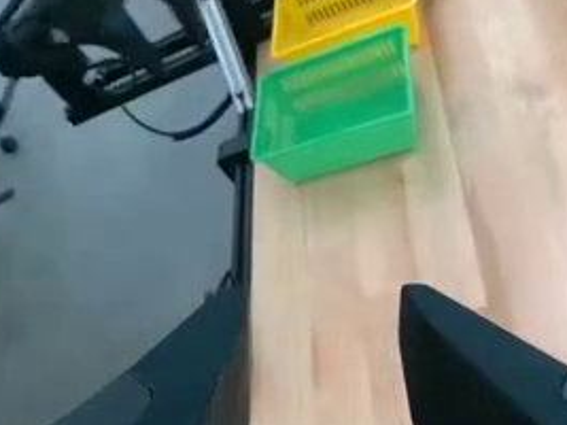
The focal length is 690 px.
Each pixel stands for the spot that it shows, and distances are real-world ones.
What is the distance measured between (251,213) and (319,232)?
0.085 m

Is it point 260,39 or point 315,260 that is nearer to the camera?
point 315,260

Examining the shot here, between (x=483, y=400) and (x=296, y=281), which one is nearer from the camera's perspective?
(x=483, y=400)

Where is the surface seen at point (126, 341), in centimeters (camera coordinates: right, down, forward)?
(-43.0, 34.9, 187.2)

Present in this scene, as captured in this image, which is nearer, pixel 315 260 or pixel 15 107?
pixel 315 260

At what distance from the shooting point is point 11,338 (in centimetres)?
212.4

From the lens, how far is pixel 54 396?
74.33 inches

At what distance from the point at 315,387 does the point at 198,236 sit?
1477mm

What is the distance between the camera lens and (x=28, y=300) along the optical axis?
219.6cm

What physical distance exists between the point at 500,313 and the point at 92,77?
0.630 metres

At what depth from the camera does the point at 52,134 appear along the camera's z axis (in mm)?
2757

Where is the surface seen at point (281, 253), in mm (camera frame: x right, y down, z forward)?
(-3, 36, 610)

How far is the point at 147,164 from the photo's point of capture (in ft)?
7.565

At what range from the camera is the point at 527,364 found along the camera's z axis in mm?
78

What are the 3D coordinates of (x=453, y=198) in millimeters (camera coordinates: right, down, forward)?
(136, -11, 554)

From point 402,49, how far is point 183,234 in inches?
57.19

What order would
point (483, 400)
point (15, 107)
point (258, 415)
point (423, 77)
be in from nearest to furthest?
point (483, 400) → point (258, 415) → point (423, 77) → point (15, 107)

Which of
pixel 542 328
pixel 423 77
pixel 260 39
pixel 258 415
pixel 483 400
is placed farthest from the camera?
pixel 260 39

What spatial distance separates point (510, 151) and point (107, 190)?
1941mm

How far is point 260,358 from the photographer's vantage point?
1.832 feet

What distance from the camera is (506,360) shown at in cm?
7.9

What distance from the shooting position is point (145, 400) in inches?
2.64

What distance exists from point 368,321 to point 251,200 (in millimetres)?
194
